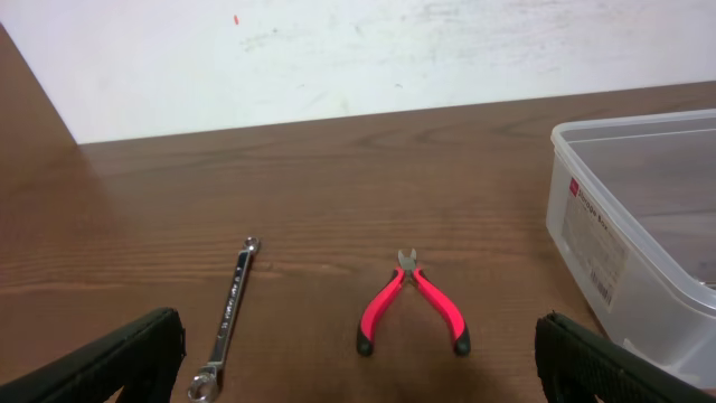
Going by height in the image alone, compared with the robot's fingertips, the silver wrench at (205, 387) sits lower.
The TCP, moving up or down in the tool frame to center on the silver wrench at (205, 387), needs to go 153 mm down.
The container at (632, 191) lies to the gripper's right.
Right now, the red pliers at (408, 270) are 220 mm from the gripper tips.
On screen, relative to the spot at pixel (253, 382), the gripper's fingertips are higher.
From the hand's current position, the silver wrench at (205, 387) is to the left.
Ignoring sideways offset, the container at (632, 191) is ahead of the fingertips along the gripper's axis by 236 mm.
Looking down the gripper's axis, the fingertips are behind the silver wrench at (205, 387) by 97 mm.
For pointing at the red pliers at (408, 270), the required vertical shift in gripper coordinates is down.
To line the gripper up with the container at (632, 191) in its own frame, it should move 254 mm right and 67 mm down.
